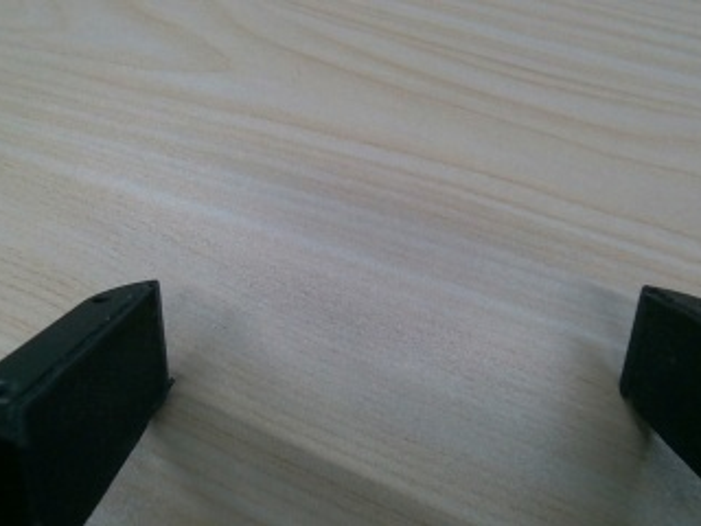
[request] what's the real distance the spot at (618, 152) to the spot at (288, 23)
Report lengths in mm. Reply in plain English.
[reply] The spot at (618, 152) and the spot at (288, 23) sit about 105 millimeters from each other.
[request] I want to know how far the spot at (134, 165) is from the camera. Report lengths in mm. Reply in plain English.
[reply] In this image, the depth of the spot at (134, 165) is roughly 125 millimeters.
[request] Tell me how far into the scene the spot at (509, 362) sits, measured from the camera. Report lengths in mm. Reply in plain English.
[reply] The estimated depth of the spot at (509, 362) from the camera is 104 millimeters.
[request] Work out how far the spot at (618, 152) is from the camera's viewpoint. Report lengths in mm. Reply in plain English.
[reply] The camera's distance to the spot at (618, 152) comes out to 129 millimeters.
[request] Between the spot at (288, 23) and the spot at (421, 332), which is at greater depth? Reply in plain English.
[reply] Measured from the camera, the farther of the spot at (288, 23) and the spot at (421, 332) is the spot at (288, 23).
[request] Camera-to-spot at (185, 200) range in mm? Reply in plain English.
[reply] The estimated depth of the spot at (185, 200) from the camera is 120 millimeters.
